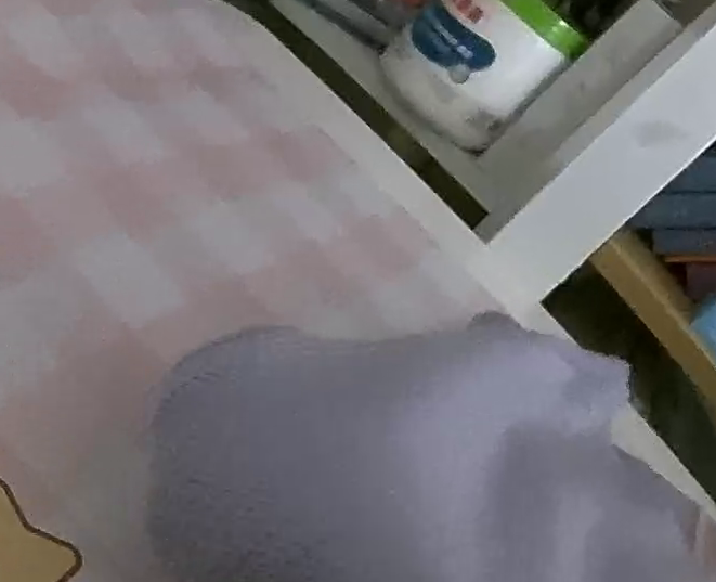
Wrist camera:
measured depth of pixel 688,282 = 43.1 centimetres.
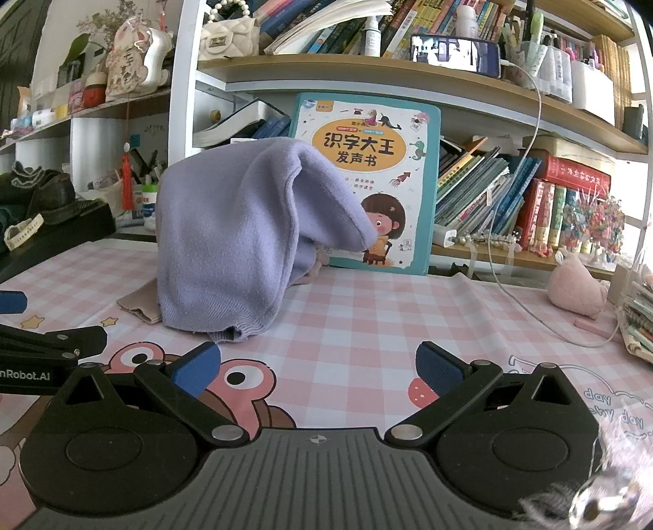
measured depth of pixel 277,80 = 49.3 centimetres.
